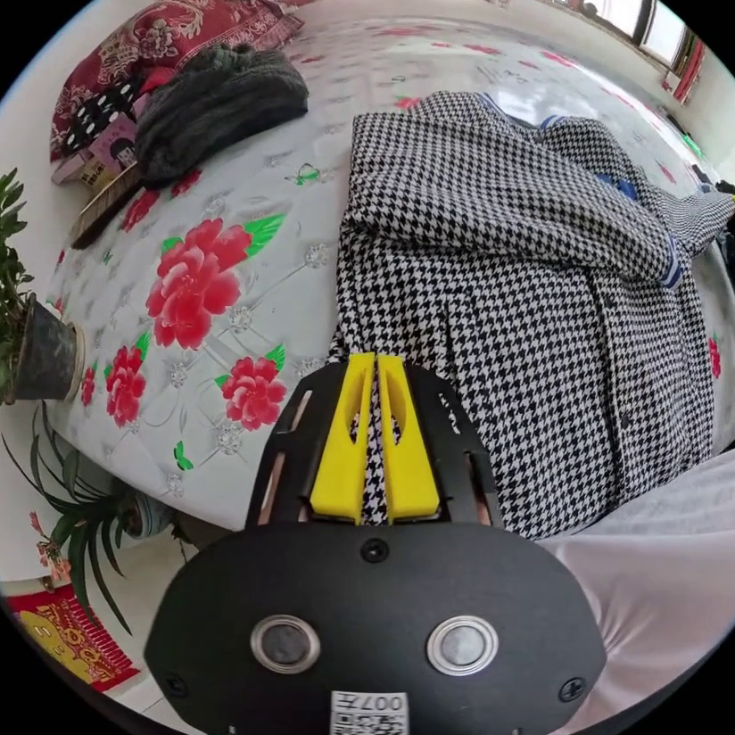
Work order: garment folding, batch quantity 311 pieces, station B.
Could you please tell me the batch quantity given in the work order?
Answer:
The batch quantity is 311 pieces.
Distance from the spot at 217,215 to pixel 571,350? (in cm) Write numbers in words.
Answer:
Fifty-one centimetres.
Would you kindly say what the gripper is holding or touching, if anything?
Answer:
Nothing clearly held; it is over the garment
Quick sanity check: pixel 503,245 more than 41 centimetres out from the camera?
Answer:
Nope.
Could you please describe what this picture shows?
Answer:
A black gripper with yellow fingers is over a black-and-white houndstooth garment laid on a floral-covered surface, with a dark fuzzy item, red patterned fabric and potted plants nearby.
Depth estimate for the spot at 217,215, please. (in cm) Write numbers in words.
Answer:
Thirty centimetres.
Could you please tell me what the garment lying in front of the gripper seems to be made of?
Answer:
It seems to be made of woven or knitted fabric.
